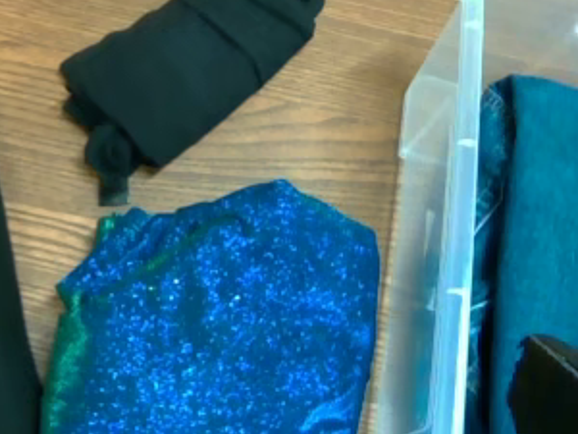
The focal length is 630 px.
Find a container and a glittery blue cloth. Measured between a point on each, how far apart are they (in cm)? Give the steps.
Container: at (551, 20), depth ≈ 41.9 cm
Glittery blue cloth: at (214, 346), depth ≈ 31.9 cm
Gap in the image plane ≈ 29.3 cm
Depth gap = 41.9 - 31.9 = 10.0 cm
Straight-line distance = √(gap in the image plane² + depth gap²) = √(29.3² + 10.0²) = 31.0 cm
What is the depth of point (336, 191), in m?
0.450
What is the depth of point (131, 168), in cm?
41.5
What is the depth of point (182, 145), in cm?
42.2
